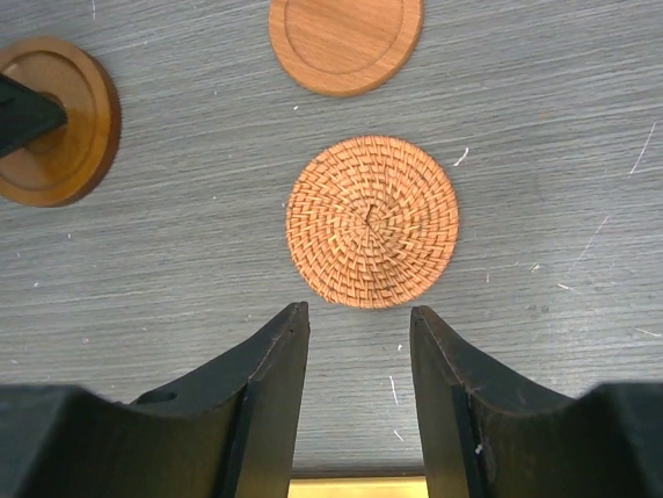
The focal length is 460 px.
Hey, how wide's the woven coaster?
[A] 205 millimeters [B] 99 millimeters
[B]
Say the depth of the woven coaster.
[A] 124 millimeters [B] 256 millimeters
[B]
